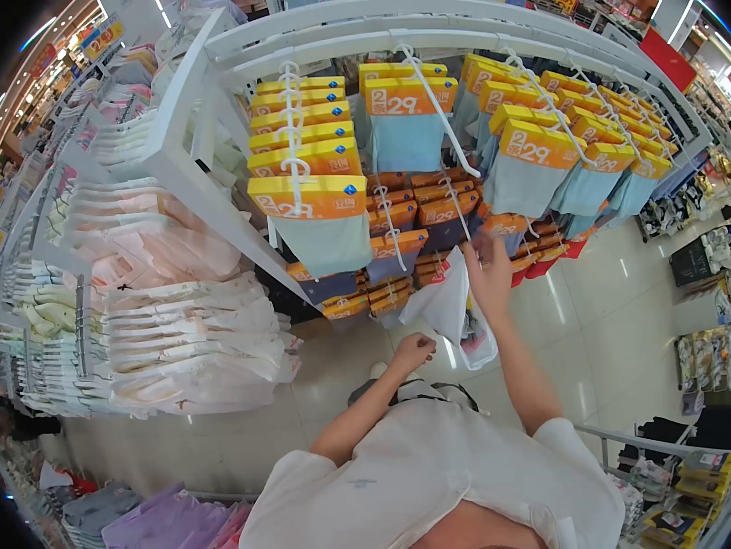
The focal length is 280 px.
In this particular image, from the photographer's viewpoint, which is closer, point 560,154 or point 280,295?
point 560,154

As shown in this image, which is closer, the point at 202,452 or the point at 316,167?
the point at 316,167

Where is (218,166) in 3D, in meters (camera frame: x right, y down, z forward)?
(-0.397, -0.288, 0.637)

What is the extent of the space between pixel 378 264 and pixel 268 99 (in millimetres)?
422

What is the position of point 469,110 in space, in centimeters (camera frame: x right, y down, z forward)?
(18.7, -30.5, 42.8)

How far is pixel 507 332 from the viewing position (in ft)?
1.268

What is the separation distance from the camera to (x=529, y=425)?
0.360 m

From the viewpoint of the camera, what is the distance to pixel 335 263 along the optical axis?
0.438 m

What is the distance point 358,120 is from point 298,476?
56.5cm

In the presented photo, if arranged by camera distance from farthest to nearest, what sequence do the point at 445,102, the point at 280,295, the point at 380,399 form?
1. the point at 280,295
2. the point at 380,399
3. the point at 445,102

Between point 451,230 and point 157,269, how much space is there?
0.701 metres

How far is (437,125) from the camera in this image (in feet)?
1.356

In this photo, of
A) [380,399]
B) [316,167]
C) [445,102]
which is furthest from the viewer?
[380,399]

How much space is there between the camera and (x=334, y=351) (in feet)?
4.855

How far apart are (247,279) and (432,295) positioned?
48.5 cm

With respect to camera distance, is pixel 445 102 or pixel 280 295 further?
pixel 280 295

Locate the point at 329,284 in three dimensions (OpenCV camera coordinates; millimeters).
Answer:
(-84, 23, 650)

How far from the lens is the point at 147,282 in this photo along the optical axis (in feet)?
1.645

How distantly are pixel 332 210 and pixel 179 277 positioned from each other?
1.497ft

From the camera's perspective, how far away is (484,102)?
37.1cm

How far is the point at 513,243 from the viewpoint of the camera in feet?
2.193

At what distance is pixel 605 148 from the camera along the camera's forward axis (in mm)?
306

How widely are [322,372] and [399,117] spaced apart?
1.444m
